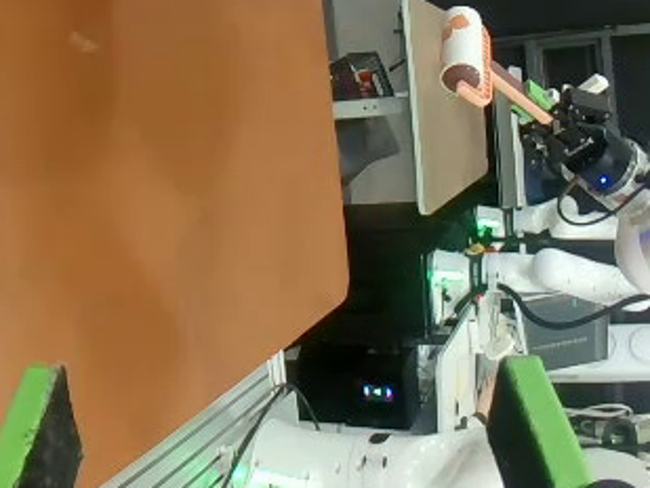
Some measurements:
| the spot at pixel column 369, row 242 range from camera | 2143mm |
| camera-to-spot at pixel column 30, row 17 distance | 532mm |
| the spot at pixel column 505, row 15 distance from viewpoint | 3692mm |
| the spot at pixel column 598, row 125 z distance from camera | 891mm |
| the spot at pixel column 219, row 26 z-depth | 822mm |
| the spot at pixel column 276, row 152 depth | 964mm |
